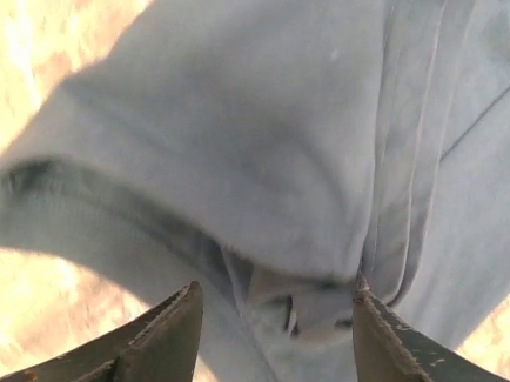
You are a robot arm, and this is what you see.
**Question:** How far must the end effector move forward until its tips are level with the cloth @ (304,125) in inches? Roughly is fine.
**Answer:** 3

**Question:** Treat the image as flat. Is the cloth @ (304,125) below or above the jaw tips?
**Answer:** above

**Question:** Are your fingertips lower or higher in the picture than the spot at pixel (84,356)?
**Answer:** higher

